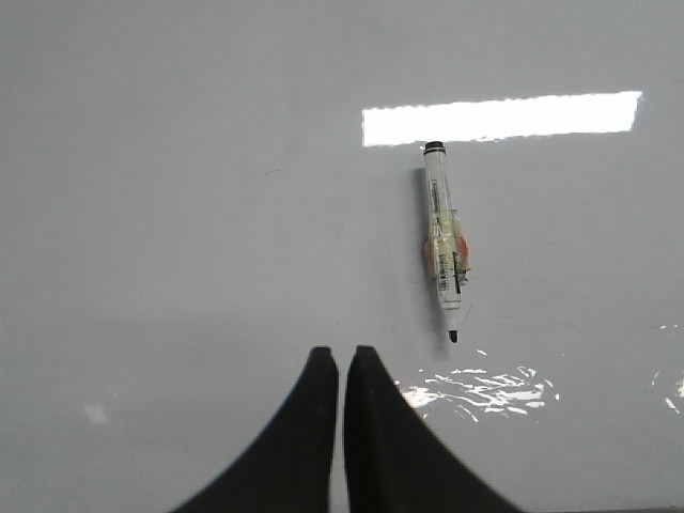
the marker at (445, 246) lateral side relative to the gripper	right
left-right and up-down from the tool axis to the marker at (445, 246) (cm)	7.2 to the right / 5.9 down
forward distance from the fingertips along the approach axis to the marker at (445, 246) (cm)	22.9
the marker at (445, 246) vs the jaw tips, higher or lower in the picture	higher
